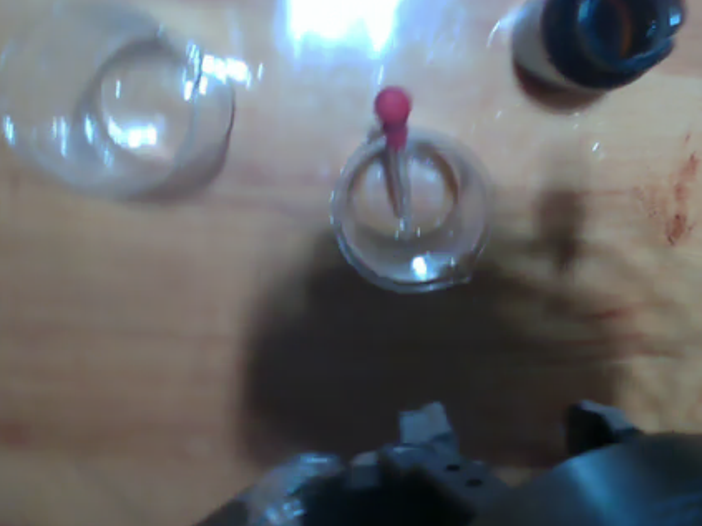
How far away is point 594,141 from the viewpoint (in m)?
0.405

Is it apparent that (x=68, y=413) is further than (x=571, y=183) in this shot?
Yes

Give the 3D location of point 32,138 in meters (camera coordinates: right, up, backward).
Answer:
(-0.168, 0.066, -0.405)

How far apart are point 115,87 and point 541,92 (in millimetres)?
226

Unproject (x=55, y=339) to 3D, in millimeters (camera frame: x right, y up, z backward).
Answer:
(-165, -43, -429)

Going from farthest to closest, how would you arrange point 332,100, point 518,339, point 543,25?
point 518,339 → point 332,100 → point 543,25

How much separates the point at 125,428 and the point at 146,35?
0.220 m

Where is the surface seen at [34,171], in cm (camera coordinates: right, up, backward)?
(-17.0, 4.9, -41.0)

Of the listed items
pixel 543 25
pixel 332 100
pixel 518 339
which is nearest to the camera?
pixel 543 25

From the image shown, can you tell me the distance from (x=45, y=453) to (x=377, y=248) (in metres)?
0.227

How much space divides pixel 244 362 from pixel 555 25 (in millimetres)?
245

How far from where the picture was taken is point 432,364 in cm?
43.1

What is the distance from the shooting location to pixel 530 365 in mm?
431

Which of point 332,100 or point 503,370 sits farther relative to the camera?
point 503,370

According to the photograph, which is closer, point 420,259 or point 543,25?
point 543,25

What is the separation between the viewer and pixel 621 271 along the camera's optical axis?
419 mm

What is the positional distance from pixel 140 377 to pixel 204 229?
94 millimetres

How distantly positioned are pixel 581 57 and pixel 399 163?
119 millimetres

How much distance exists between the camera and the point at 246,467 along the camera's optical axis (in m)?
0.445

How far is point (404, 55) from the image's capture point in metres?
0.396

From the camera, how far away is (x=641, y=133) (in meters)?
0.404

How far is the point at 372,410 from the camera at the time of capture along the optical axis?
43.7 cm

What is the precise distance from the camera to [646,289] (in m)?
0.421
